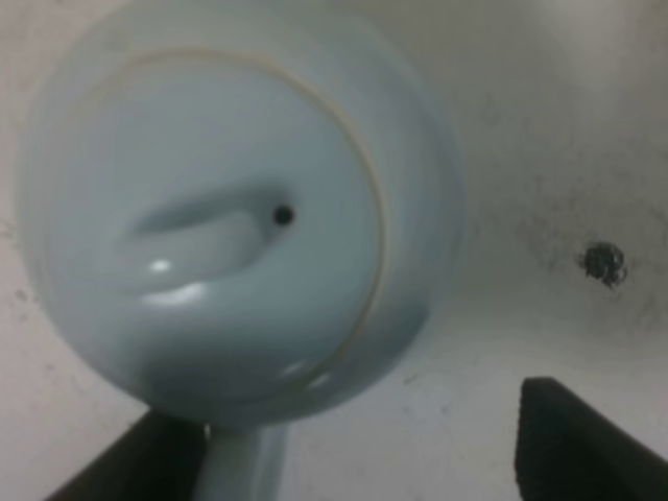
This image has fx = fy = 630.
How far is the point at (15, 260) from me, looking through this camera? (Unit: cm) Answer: It's roughly 16.7 cm from the lens.
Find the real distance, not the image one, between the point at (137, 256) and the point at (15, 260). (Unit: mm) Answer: Close to 107 mm.
